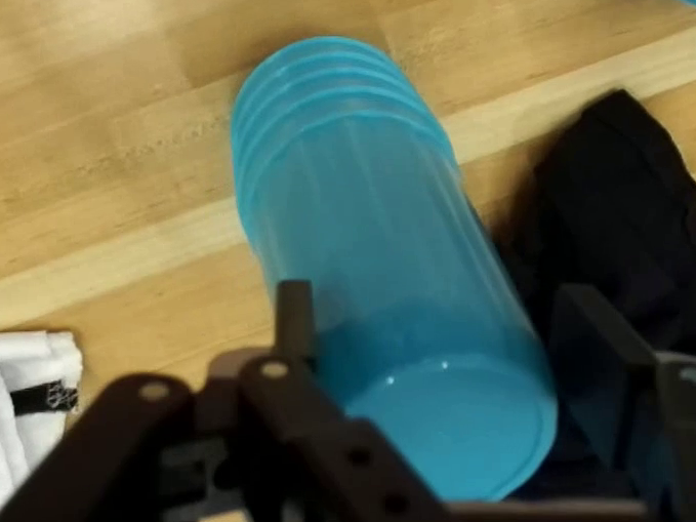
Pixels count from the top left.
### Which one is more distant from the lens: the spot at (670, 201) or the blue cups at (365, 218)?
the spot at (670, 201)

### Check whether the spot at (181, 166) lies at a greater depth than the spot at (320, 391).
yes

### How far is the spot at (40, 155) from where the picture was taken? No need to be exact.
approx. 11in

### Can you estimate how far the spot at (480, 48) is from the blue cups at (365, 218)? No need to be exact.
approx. 6in

